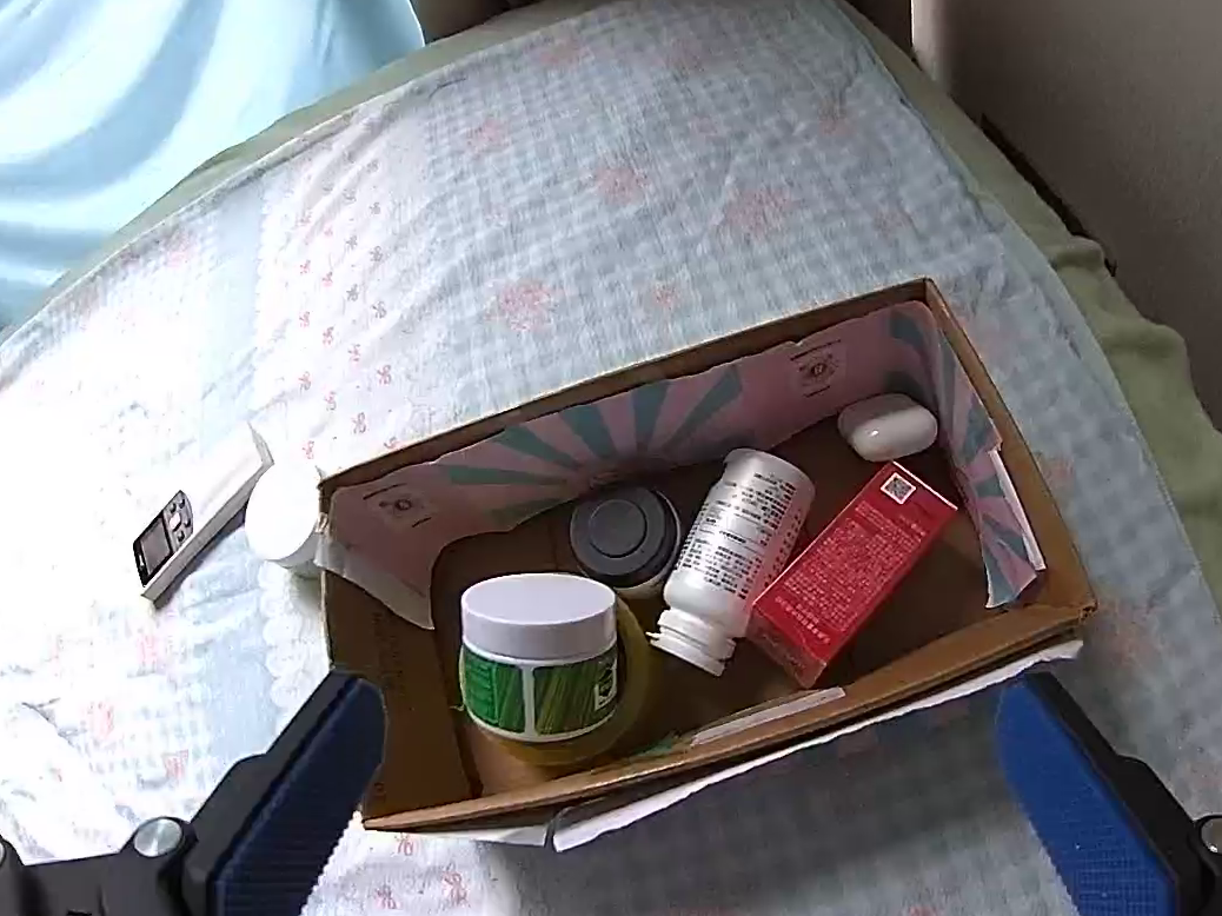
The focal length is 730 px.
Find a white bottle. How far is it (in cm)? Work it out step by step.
Pixel: (741, 539)
Endpoints: (682, 658), (782, 459)
Span in the image = √((782 − 682)² + (658 − 459)²) = 223 px
Actual span ≈ 10.6 cm
Depth = focal length × actual span ÷ span in the image = 730 × 10.6 ÷ 223 = 34.7 cm
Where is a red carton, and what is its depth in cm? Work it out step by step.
Pixel: (838, 582)
Endpoints: (814, 540), (884, 600)
Span in the image = √((884 − 814)² + (600 − 540)²) = 92 px
Actual span ≈ 4.1 cm
Depth = focal length × actual span ÷ span in the image = 730 × 4.1 ÷ 92 = 32.5 cm
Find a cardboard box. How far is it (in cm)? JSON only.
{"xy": [459, 506], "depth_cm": 37.6}
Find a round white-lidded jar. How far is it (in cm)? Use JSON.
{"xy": [538, 666], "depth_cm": 28.4}
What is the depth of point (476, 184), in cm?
53.6
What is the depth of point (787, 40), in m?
0.544
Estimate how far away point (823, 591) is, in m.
0.307
